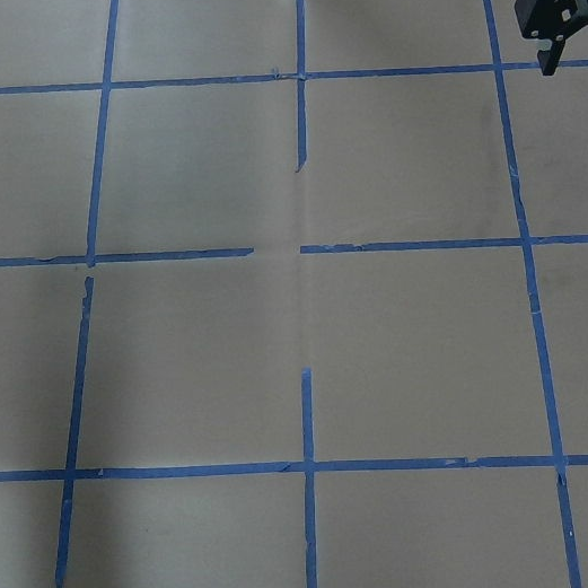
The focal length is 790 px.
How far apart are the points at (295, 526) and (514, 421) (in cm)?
24.3
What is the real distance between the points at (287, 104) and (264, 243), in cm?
19.0
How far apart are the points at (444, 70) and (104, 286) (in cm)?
48.7
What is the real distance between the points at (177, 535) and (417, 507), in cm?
23.4
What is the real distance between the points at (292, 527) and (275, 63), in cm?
55.6
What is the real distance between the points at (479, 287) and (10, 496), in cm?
53.4
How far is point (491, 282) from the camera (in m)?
0.859
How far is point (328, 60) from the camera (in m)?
0.988
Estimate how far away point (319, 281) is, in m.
0.866
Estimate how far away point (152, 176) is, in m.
0.939
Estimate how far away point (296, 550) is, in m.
0.753
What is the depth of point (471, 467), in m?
0.775
